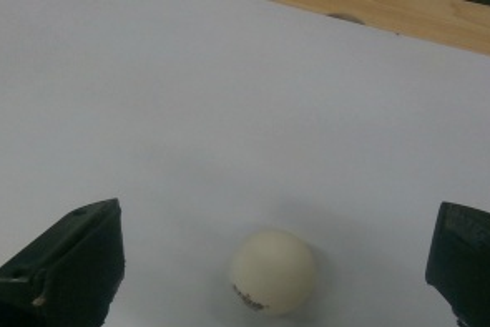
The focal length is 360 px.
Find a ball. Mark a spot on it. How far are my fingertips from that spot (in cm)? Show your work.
Where the fingertips would meet: pixel (267, 219), depth ≈ 11.2 cm
Ball: pixel (271, 274), depth ≈ 15.5 cm
Ahead = object depth - fingertip depth = 15.5 - 11.2 = 4.3 cm
Right of the fingertips ≈ 0.5 cm
Down from the fingertips ≈ 2.6 cm
Straight-line distance = √(ahead² + right² + down²) = √(4.3² + 0.5² + 2.6²) = 5.0 cm
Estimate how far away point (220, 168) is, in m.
0.225
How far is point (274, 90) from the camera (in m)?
0.256
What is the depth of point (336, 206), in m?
0.207
